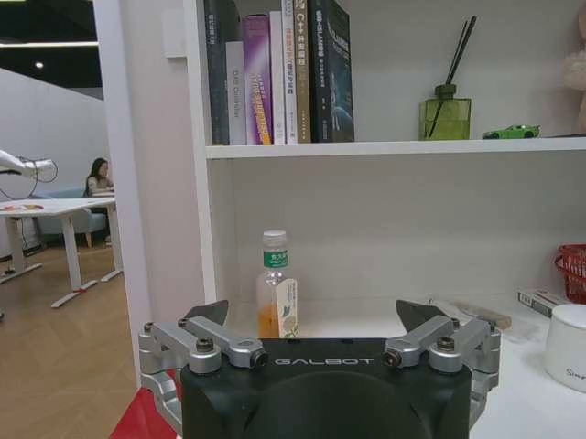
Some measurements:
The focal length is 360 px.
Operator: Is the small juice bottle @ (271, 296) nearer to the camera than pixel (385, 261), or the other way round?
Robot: the small juice bottle @ (271, 296)
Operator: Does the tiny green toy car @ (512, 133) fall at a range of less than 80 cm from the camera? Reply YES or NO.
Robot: YES
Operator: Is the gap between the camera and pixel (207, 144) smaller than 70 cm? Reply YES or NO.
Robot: YES
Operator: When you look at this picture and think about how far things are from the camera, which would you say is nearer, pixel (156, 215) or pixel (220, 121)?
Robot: pixel (220, 121)
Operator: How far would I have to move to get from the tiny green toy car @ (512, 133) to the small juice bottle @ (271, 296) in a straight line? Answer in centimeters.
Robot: 45.1 cm
